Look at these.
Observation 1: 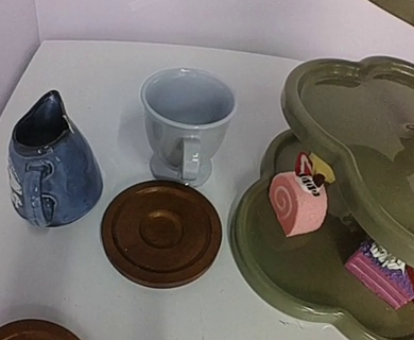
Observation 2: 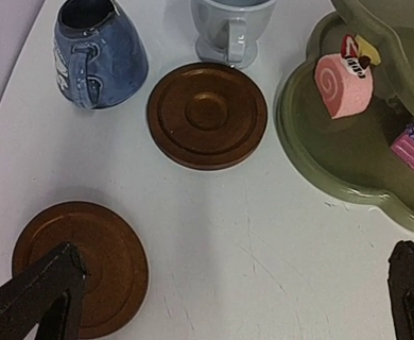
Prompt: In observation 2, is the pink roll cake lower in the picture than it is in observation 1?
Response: No

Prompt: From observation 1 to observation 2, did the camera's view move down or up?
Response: Down

